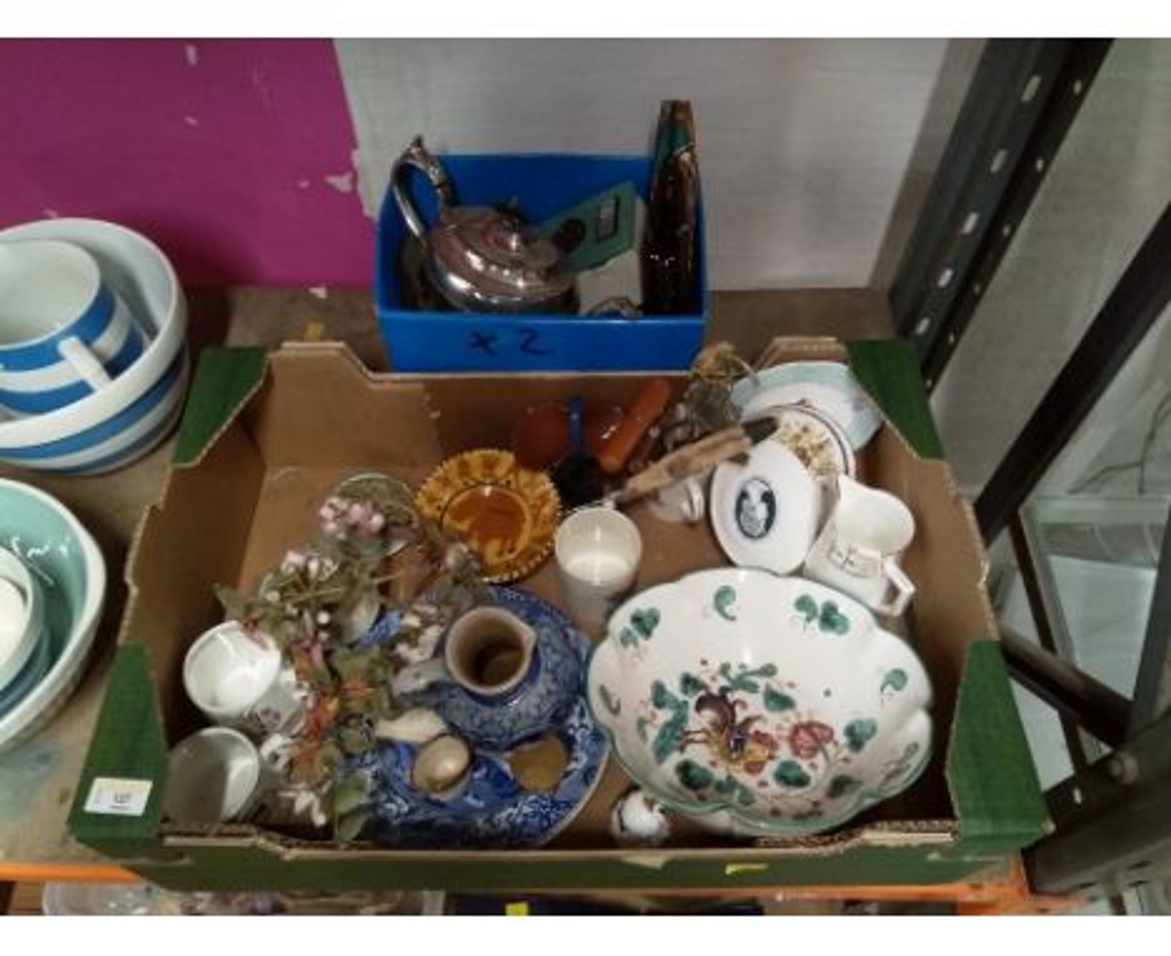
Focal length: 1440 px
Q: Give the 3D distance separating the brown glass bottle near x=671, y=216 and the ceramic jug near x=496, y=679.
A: 34.6 centimetres
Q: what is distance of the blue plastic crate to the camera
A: 101.2 centimetres
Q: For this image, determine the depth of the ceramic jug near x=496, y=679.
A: 98.7 centimetres
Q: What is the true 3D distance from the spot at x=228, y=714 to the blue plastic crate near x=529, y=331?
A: 33.4 centimetres
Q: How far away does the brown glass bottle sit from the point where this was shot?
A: 101.8 centimetres
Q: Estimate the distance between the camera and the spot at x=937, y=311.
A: 119.9 centimetres
